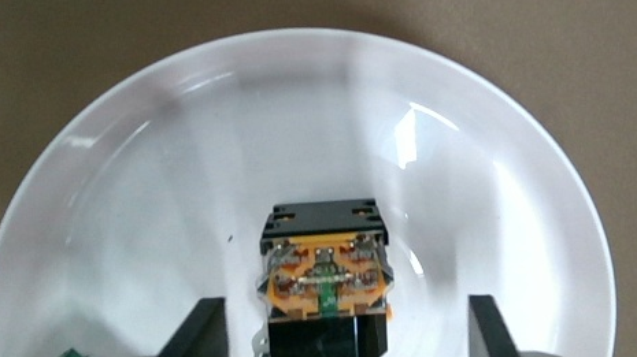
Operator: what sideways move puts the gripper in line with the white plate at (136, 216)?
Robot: 6.3 cm left
